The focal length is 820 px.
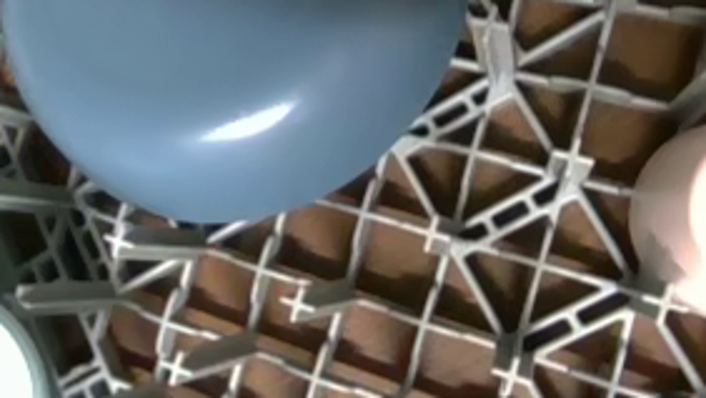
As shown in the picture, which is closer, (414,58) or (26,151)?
(414,58)

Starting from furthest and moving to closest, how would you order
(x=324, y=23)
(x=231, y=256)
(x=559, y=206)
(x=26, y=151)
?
(x=26, y=151), (x=231, y=256), (x=559, y=206), (x=324, y=23)

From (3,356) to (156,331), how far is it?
121 mm

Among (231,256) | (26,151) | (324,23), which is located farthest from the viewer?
(26,151)

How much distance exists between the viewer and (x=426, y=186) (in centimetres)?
37.1

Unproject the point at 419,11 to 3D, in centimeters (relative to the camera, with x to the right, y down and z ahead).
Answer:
(2.2, -6.6, 29.0)

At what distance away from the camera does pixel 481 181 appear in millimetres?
363

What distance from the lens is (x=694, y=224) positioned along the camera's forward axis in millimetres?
258

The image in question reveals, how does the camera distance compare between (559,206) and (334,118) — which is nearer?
(334,118)

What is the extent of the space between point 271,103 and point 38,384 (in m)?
0.13

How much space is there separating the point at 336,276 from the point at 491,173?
84 mm

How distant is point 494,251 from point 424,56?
0.10 meters

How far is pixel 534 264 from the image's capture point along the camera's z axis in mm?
347

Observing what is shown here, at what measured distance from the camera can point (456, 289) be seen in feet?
1.20

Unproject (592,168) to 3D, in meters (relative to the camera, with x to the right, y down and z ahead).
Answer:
(0.097, -0.013, 0.356)

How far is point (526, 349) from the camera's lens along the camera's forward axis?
358 mm

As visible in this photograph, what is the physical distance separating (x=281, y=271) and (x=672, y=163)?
16.6 cm

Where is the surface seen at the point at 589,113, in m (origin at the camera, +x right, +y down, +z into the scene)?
(0.098, -0.036, 0.359)

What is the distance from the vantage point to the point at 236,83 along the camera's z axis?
28.3cm

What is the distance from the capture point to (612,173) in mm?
355

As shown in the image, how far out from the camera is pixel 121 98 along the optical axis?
0.954 ft

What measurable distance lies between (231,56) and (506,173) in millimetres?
138

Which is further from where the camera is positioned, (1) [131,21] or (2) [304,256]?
(2) [304,256]
